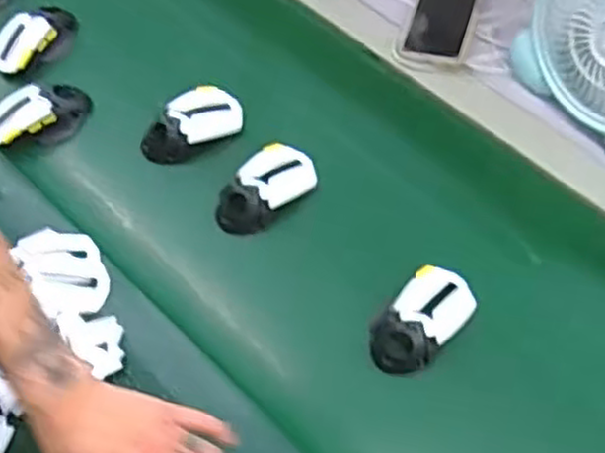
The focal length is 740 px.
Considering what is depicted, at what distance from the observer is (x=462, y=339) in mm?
758

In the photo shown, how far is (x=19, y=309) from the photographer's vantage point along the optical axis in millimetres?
542

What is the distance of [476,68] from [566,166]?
158mm

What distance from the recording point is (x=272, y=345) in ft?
2.530

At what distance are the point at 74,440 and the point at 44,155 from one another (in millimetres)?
451

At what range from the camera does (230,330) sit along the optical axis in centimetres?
77.6

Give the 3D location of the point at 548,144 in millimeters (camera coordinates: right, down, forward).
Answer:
(291, -96, 886)

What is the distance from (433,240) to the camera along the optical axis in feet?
2.573

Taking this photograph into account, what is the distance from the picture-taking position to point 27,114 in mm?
879

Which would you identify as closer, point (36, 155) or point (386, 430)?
point (386, 430)

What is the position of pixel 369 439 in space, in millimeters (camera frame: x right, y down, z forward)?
(68, 217, 743)

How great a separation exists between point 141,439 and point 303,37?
53.5 cm

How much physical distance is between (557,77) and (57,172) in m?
0.580

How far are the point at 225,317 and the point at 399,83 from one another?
323 mm

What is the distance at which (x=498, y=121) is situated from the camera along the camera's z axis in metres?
0.903

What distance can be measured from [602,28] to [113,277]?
56.3 cm

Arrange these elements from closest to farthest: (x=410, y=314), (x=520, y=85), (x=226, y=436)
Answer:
(x=226, y=436), (x=410, y=314), (x=520, y=85)

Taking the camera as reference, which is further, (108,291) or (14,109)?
(14,109)

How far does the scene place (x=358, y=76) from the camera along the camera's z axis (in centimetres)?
84.9

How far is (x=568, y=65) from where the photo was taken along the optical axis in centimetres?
81.2

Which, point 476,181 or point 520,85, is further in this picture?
point 520,85

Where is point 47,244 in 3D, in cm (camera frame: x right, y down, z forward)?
(-27.4, 1.9, 79.5)

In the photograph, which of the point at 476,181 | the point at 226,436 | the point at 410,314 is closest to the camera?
the point at 226,436
